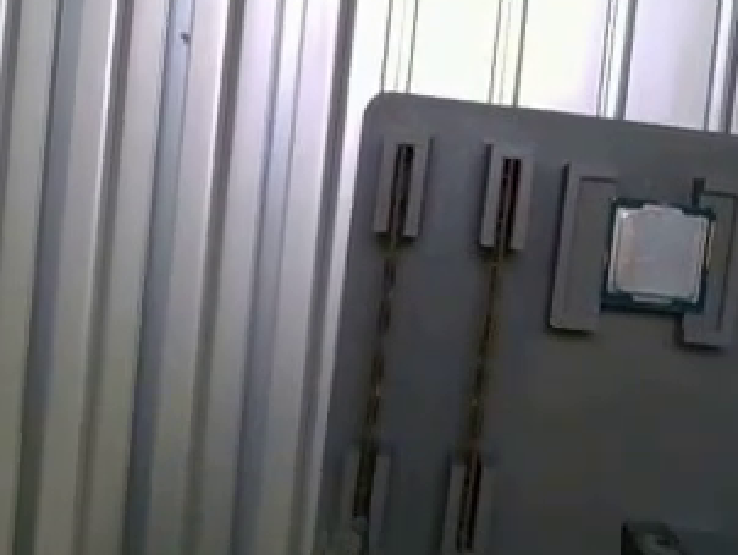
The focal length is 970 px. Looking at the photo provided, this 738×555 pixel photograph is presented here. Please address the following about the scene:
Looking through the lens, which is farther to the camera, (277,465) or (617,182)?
(277,465)

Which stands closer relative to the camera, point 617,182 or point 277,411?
point 617,182

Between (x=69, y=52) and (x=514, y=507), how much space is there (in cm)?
22.8

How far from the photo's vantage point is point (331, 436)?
34.9 centimetres

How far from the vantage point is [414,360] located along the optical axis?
34.4cm

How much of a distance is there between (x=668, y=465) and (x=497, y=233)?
0.107m

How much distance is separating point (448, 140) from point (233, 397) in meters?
0.121

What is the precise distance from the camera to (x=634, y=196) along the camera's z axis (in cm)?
33.3

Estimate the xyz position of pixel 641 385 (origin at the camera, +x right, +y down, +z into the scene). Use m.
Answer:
(0.098, 0.038, 0.342)

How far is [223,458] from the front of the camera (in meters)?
0.357

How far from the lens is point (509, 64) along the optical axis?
13.44 inches

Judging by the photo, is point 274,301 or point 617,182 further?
point 274,301

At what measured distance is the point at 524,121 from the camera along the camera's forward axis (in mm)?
337

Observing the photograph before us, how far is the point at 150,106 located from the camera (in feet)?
1.145

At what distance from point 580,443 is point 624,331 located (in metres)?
0.043

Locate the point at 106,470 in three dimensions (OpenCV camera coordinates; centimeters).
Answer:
(-9.5, 7.0, 36.0)

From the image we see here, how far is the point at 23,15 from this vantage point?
34.9 cm

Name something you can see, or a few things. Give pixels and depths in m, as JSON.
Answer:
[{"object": "processor chip", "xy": [658, 255], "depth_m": 0.326}, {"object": "grey fixture plate", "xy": [621, 460], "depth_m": 0.344}]
